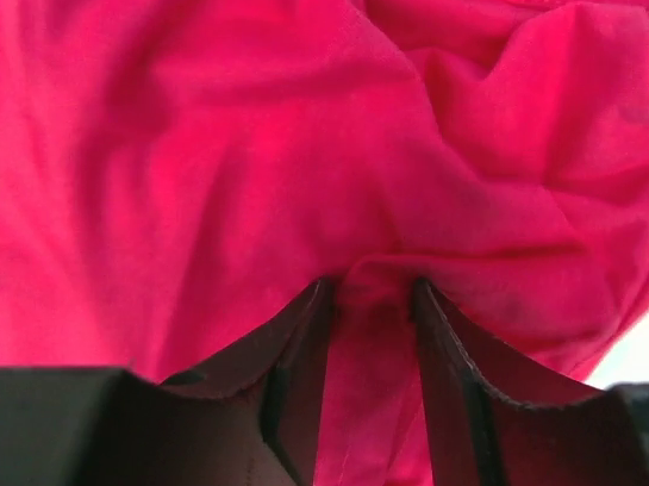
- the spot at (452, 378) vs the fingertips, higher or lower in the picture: lower
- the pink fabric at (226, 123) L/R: left
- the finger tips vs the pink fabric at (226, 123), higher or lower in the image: lower
